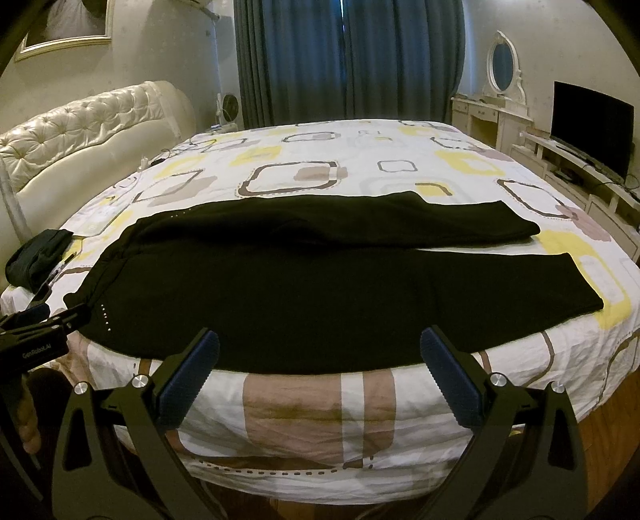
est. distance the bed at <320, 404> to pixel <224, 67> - 3577 mm.
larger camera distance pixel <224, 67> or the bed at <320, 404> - Pixel <224, 67>.
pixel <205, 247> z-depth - 359 mm.
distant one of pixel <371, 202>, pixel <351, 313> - Pixel <371, 202>.
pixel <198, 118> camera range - 1957 mm.
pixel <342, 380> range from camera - 194 mm.
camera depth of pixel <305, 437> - 178 mm.
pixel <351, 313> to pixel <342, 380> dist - 73 mm.
